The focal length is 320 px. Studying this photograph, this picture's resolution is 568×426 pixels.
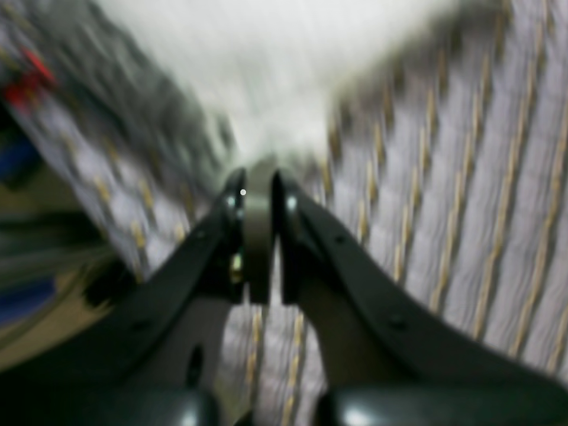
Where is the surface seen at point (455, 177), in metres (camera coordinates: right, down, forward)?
(0.108, -0.022, 0.208)

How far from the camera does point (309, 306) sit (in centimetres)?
9.3

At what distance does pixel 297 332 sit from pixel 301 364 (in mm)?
20

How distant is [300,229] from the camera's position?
0.090 m

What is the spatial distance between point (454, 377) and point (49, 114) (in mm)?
244

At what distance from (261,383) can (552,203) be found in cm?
21.6

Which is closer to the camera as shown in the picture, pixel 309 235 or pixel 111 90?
pixel 309 235

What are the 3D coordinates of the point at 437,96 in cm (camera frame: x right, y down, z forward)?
(9.7, -7.3, 20.7)

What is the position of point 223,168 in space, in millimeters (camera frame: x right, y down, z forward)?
(-37, -27, 200)

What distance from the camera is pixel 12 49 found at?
7.80 inches

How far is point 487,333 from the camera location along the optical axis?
21.0 centimetres

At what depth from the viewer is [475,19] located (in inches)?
8.16

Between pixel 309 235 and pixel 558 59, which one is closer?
pixel 309 235

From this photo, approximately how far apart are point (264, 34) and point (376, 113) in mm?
84

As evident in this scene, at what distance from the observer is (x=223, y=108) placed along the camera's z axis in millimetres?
198

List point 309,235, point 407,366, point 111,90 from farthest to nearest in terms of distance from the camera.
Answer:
point 111,90 → point 309,235 → point 407,366

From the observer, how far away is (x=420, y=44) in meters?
0.206

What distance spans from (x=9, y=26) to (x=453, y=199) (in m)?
0.303

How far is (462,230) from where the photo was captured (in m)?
0.208

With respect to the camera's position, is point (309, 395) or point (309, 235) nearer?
point (309, 235)

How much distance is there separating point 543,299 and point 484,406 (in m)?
0.225

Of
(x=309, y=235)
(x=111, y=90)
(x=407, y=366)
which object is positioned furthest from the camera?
(x=111, y=90)

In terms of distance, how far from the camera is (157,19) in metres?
0.193
